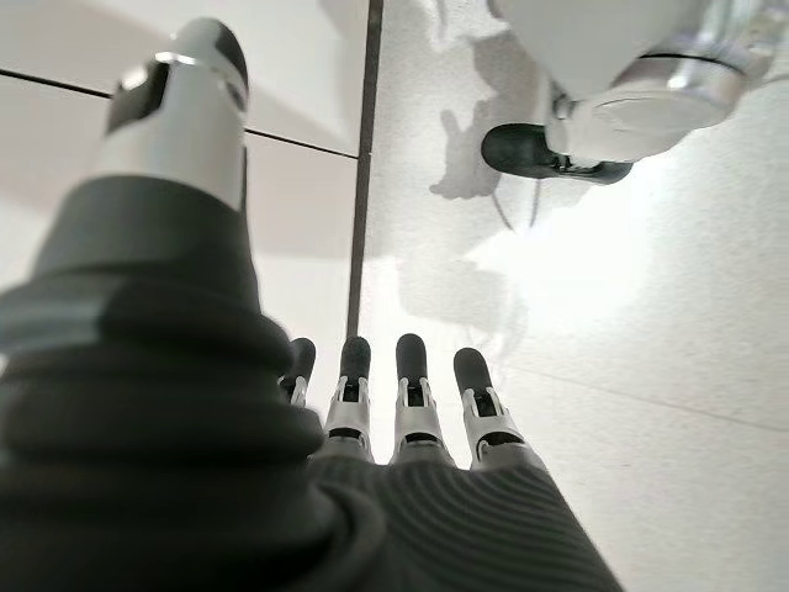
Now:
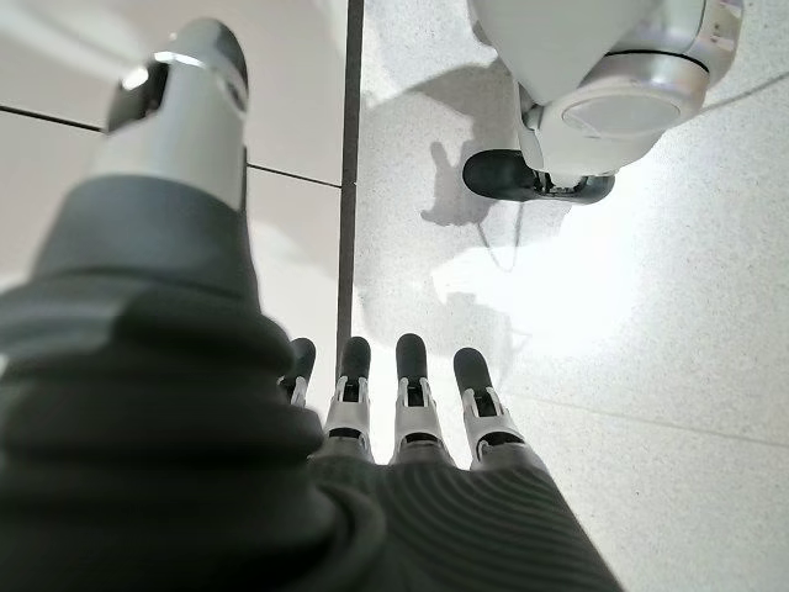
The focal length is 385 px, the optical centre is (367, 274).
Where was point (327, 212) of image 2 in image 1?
[342, 183]
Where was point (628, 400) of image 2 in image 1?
[625, 378]
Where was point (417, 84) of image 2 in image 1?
[439, 51]
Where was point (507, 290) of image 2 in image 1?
[516, 267]
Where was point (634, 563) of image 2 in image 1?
[617, 527]
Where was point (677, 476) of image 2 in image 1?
[666, 451]
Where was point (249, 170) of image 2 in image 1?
[269, 139]
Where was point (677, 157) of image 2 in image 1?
[701, 140]
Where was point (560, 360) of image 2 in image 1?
[563, 338]
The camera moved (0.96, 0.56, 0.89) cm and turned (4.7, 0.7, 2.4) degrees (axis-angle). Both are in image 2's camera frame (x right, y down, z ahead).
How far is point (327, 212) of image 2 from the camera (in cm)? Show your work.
Match in image 1: (342, 183)
Lens distortion: small
Corrected for the turn = (342, 183) rotated by (-4.7, -0.7, -2.4) degrees = (335, 217)
Disparity in x = 335 - 327 = 8 px, too small to triangulate
Estimated depth: about 51.4 cm
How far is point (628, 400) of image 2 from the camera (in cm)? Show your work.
Match in image 1: (625, 378)
Lens distortion: too large to triangulate
Estimated depth: about 54.3 cm
